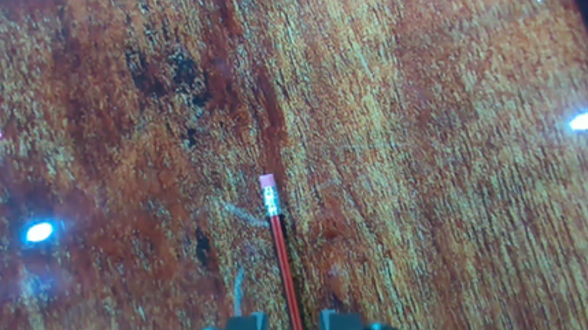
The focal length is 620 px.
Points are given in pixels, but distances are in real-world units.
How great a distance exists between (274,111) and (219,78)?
3.2cm

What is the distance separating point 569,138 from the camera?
0.959 feet

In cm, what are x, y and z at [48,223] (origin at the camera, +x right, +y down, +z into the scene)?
(-12.2, 2.9, 31.3)

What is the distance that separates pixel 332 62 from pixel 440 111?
5.8 cm

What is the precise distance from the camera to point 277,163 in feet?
1.00

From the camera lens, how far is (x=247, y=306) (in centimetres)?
30.6

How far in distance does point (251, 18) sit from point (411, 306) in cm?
16.0

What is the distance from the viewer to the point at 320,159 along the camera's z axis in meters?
0.30

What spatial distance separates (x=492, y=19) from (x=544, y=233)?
105 millimetres

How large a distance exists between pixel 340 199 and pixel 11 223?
165mm

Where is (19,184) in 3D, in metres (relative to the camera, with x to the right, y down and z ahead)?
(-0.137, 0.010, 0.314)

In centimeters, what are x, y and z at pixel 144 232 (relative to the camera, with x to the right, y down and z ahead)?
(-7.4, 3.3, 31.0)

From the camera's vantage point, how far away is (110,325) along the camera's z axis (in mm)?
311

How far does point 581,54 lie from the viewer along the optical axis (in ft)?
0.96

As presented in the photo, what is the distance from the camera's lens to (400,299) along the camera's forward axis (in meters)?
0.30

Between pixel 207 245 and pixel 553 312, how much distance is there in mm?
168

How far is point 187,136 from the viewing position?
12.09 inches

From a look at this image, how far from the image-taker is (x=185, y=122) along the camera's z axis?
0.31 meters
